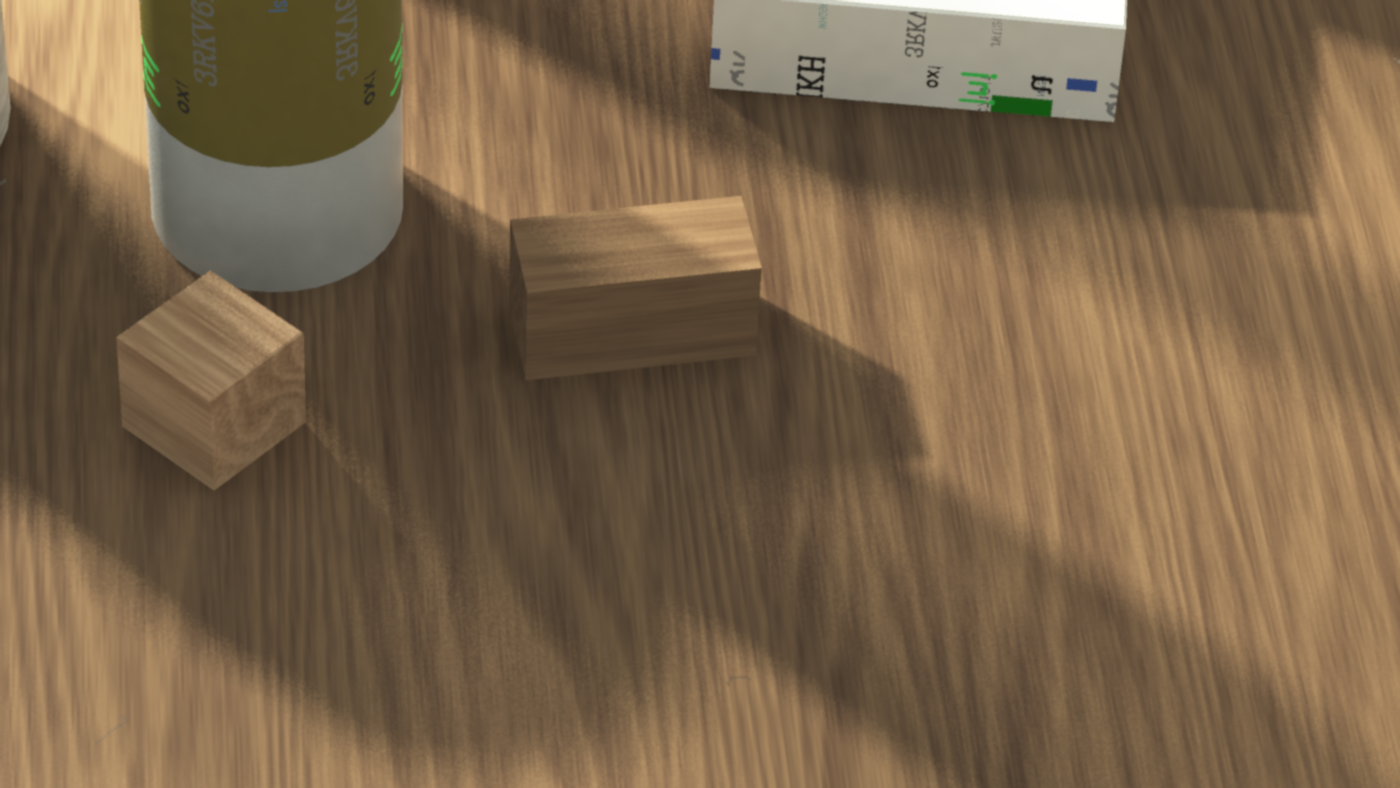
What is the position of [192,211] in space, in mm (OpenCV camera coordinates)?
(-118, -42, 1186)

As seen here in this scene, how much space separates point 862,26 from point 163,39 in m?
0.179

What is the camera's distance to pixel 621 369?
118.2cm

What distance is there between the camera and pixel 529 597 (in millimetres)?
1132

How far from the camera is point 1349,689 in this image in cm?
112.1

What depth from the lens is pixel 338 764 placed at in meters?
1.096

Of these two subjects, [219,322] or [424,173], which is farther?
[424,173]

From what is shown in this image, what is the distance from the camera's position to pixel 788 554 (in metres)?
1.143

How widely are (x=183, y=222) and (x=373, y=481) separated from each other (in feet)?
0.276

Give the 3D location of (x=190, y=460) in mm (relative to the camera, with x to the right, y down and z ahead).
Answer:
(-115, 15, 1150)

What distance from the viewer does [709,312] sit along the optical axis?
1174mm

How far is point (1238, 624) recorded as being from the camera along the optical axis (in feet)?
3.719

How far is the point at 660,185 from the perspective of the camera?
1.227 metres

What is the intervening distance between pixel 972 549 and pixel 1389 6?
0.723 ft

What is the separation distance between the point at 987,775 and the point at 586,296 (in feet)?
0.493

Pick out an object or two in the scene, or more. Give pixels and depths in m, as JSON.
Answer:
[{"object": "cube", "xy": [212, 379], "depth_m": 1.134}]

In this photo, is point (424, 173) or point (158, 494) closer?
point (158, 494)
